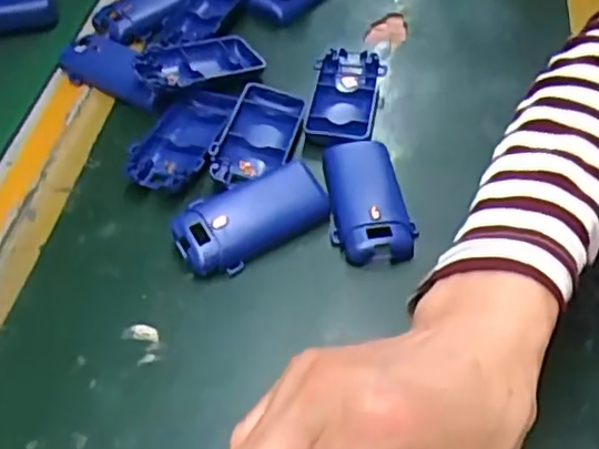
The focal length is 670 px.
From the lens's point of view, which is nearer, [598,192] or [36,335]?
[598,192]

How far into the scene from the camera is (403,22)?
56.3cm

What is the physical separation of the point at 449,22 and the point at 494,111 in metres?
0.113

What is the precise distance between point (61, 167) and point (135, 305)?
12.9cm

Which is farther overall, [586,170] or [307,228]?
[307,228]

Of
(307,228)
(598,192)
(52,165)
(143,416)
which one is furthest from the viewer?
(52,165)

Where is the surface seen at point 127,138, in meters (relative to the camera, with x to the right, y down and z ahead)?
(-0.124, -0.062, 0.480)

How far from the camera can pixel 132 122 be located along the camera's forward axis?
1.619 ft

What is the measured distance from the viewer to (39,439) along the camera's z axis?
33.4cm

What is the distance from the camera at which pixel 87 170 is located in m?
0.453

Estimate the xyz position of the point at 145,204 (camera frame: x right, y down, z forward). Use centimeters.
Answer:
(-10.1, -1.3, 44.0)

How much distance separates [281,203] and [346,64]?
0.526ft

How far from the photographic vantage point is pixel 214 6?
22.81 inches

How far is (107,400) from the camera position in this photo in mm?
347

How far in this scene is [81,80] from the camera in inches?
20.24

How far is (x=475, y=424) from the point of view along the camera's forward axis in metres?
0.199

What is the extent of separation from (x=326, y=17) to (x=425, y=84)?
12.2 cm

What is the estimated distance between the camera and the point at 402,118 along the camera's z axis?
474 mm

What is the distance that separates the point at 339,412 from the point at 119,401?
19.0 cm

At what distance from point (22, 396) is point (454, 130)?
12.74 inches

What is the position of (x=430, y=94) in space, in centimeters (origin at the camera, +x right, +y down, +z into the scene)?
(9.7, -9.6, 50.1)

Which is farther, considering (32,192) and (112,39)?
(112,39)

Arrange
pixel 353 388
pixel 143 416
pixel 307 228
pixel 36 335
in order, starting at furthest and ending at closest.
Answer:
pixel 307 228 > pixel 36 335 > pixel 143 416 > pixel 353 388
